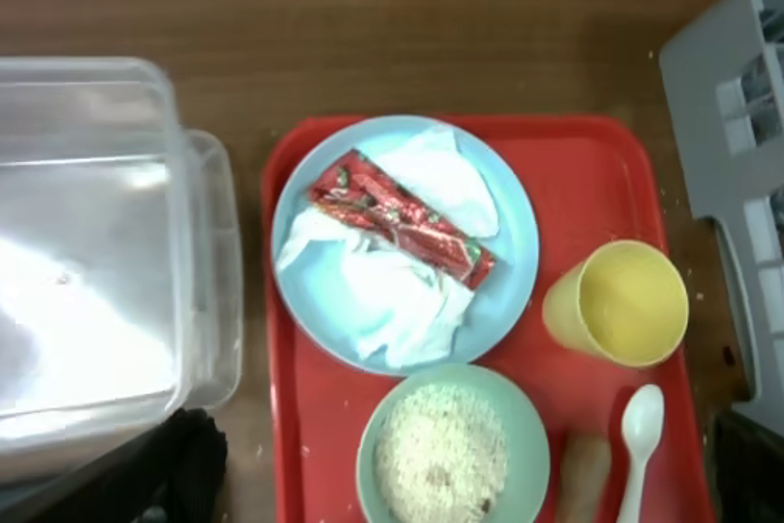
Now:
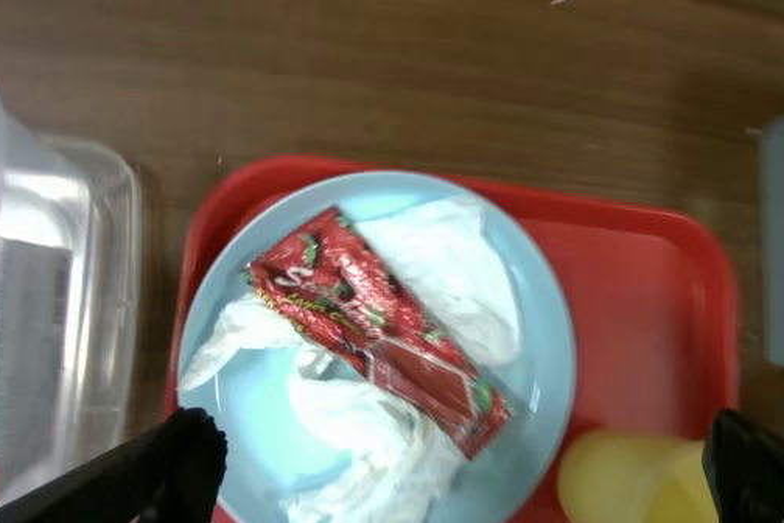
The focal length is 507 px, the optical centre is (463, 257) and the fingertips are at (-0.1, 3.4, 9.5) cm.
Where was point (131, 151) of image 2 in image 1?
[216, 135]
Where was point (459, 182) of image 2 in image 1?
[435, 119]
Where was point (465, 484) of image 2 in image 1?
[475, 323]
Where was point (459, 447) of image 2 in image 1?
[464, 284]
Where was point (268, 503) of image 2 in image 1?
[344, 344]
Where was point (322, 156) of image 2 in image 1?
[338, 116]
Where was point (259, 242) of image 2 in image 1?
[308, 176]
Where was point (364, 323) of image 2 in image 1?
[387, 218]
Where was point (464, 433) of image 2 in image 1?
[466, 275]
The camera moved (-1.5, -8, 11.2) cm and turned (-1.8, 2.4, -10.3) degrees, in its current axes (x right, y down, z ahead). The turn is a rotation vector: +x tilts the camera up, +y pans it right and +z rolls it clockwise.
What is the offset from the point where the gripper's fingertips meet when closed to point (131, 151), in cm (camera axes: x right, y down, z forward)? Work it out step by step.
Same point in image 1: (216, 135)
Lens distortion: small
Without the rotation = (216, 135) rotated by (1.8, -2.4, 10.3) degrees = (215, 70)
Parallax in x = 215 - 131 = 84 px
Pixels from centre = 215 - 463 = -248 px
Depth = (focal length · move right - pixels from centre · move ahead) / parallax = (507 · (-1.5) - (-248) · 11.2) / 84 = (-760.5 - (-2777.6)) / 84 = 2017.1 / 84 = 24.0 cm
Right of the camera ≈ -15.9 cm
Down from the camera ≈ -5.1 cm
From the fingertips = (right, down, depth) - fingertips = (-15.9, -5.1, 24.0) - (-0.1, 3.4, 9.5) = (-15.8, -8.5, 14.5) cm
Between the fingers? no
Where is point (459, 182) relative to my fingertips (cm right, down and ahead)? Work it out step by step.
Same point in image 1: (435, 119)
Lens distortion: small
Without the rotation = (435, 119) rotated by (1.8, -2.4, 10.3) degrees = (440, 97)
Parallax in y = 97 - 182 = -85 px
Pixels from centre = 97 - 257 = -160 px
Depth = (focal length · move down - pixels from centre · move ahead) / parallax = (507 · (-8) - (-160) · 11.2) / (-85) = (-4056 - (-1792)) / (-85) = -2264 / (-85) = 26.6 cm
Right of the camera = (x - centre x) · depth / focal length = (459 - 463) · 26.6 / 507 = -0.2 cm
Down from the camera = (y - centre y) · depth / focal length = (182 - 257) · 26.6 / 507 = -3.9 cm
From the fingertips = (right, down, depth) - fingertips = (-0.2, -3.9, 26.6) - (-0.1, 3.4, 9.5) = (-0.1, -7.3, 17.1) cm
Between the fingers? no
